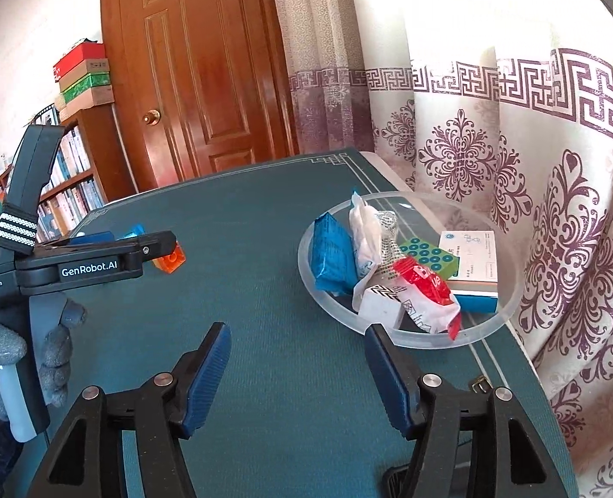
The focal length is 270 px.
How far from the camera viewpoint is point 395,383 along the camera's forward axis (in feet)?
0.24

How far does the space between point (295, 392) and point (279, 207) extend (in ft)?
0.95

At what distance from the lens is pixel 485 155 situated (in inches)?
11.91

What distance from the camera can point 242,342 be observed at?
0.691ft

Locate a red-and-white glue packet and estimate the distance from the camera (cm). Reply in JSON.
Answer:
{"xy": [429, 286], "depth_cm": 16.2}

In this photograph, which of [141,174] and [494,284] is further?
[141,174]

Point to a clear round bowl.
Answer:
[506,310]

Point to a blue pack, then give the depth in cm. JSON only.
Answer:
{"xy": [332, 254], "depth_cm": 22.2}

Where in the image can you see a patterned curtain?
(510, 117)

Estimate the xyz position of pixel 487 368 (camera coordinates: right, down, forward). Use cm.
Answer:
(14.1, 9.1, 15.4)

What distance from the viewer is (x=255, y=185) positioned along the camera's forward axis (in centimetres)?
49.2

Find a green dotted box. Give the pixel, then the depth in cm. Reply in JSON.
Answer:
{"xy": [430, 259], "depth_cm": 21.4}

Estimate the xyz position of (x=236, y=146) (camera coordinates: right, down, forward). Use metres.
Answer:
(-0.287, -0.428, 1.020)

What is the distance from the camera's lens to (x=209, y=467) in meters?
0.12

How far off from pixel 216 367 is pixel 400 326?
13.5cm

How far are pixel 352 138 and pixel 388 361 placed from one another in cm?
60.1

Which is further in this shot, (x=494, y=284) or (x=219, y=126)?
(x=219, y=126)

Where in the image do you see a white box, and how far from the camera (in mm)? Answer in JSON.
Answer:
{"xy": [471, 254], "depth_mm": 217}

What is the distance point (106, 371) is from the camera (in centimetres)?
18.5

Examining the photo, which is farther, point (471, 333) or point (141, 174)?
point (141, 174)

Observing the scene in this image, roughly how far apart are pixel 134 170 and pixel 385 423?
131.0 centimetres

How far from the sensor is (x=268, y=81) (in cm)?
89.0

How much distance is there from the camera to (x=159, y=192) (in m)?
0.57
